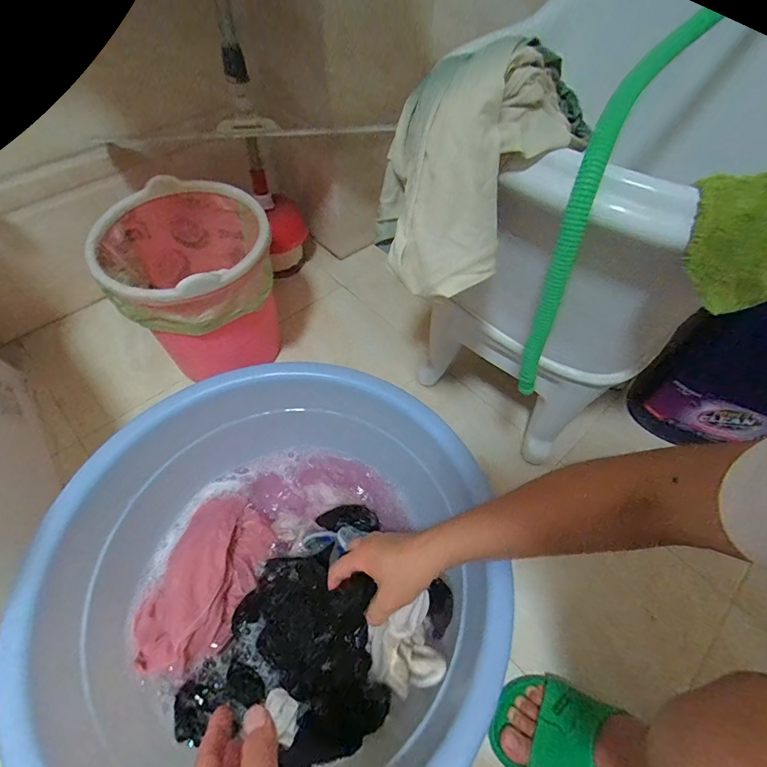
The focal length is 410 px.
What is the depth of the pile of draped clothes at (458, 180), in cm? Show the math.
Opposite edges: (557, 54), (396, 276)
True size ≈ 25.4 cm
Size in the image = √((557 − 396)² + (276 − 54)²) = 274 px
Depth = focal length × true size / size in the image = 410 × 25.4 / 274 = 38.0 cm
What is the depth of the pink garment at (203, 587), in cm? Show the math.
Opposite edges: (246, 499), (144, 674)
True size ≈ 27.1 cm
Size in the image = √((246 − 144)² + (674 − 499)²) = 203 px
Depth = focal length × true size / size in the image = 410 × 27.1 / 203 = 54.7 cm
